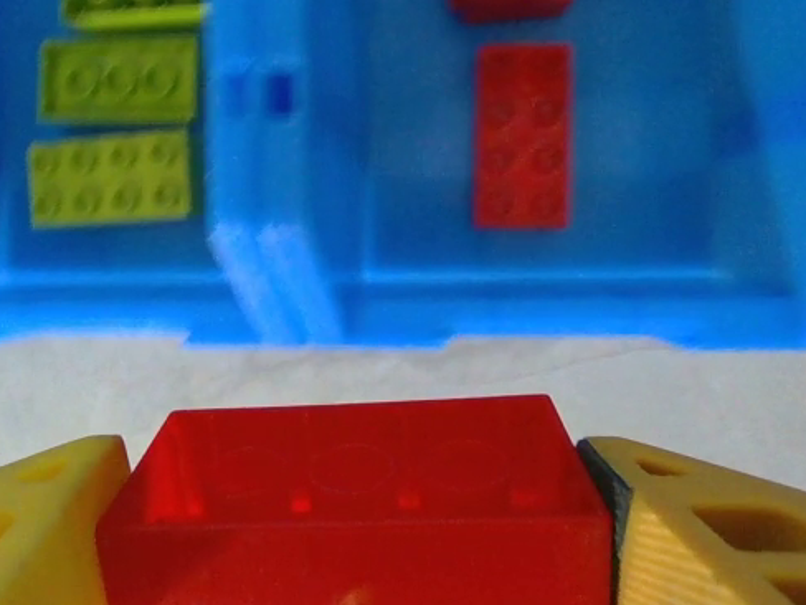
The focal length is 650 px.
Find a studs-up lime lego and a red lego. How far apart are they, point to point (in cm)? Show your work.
Studs-up lime lego: at (111, 179), depth ≈ 24.3 cm
Red lego: at (438, 513), depth ≈ 8.3 cm
Difference in the image plane ≈ 11.4 cm
Depth difference = 24.3 − 8.3 = 16.0 cm
Straight-line distance = √(difference in the image plane² + depth difference²) = √(11.4² + 16.0²) = 19.6 cm
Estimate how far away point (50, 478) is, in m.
0.078
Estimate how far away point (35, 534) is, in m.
0.067
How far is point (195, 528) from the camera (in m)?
0.081
